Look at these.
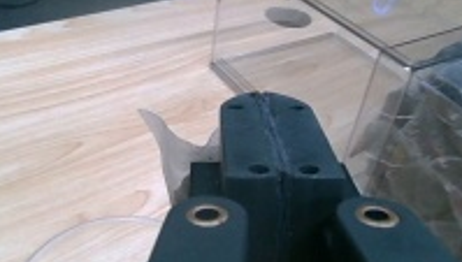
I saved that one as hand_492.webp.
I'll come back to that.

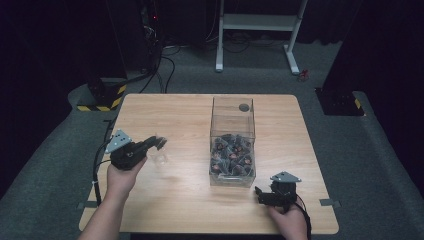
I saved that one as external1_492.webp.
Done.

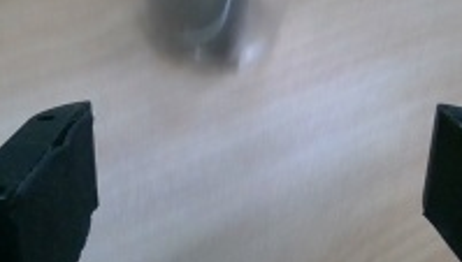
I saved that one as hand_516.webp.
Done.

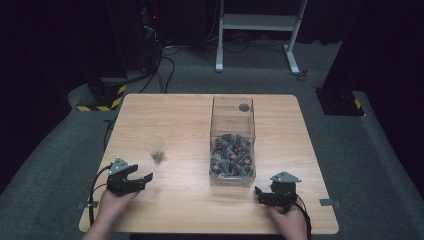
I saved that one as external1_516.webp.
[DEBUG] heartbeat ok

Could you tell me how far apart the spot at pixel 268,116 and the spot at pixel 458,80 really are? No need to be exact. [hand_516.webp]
0.07 m
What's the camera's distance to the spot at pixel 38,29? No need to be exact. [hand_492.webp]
0.45 m
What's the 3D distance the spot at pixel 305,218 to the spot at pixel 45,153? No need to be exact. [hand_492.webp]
0.28 m
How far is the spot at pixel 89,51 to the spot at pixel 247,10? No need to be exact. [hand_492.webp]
0.15 m
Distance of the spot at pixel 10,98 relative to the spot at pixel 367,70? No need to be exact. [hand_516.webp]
0.12 m
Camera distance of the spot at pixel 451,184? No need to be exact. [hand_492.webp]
0.28 m
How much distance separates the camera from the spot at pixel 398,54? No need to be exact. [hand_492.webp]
0.27 m
